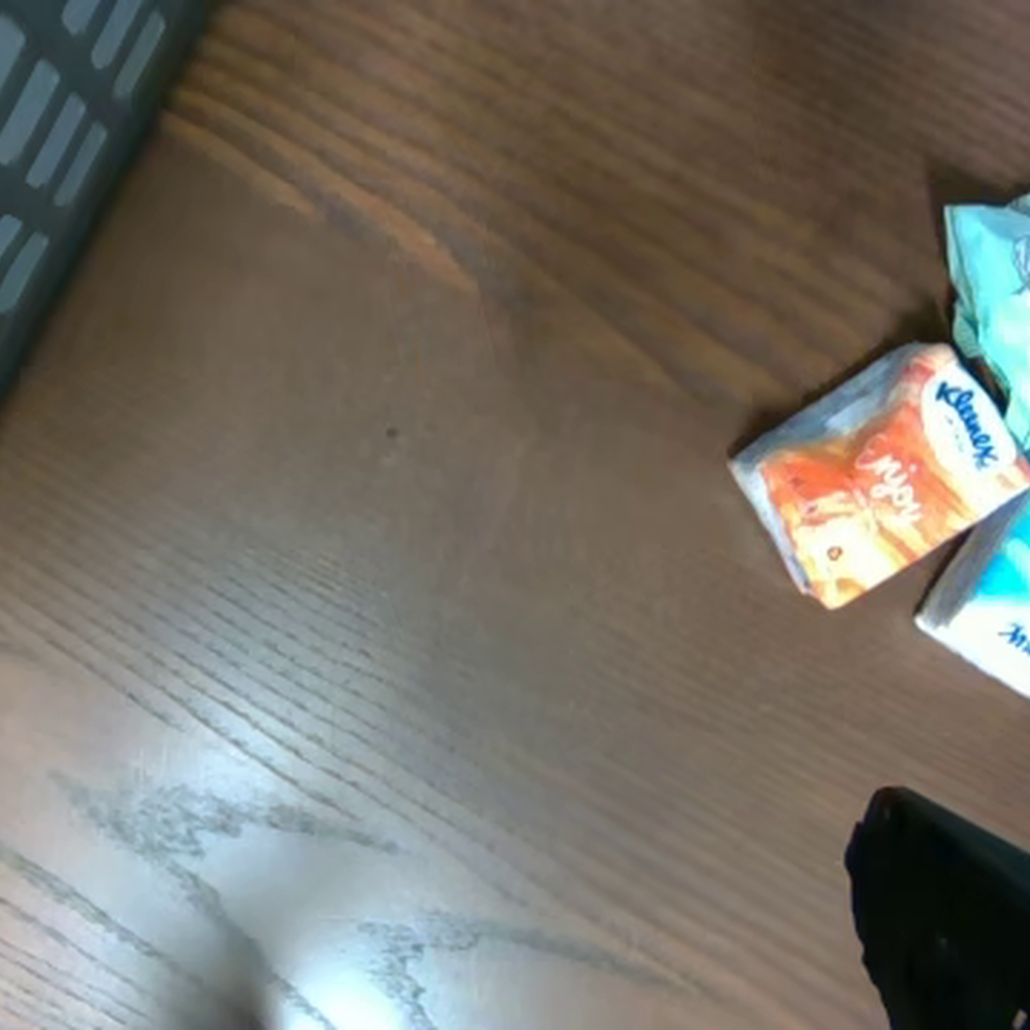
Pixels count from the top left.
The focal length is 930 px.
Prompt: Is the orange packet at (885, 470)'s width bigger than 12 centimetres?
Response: No

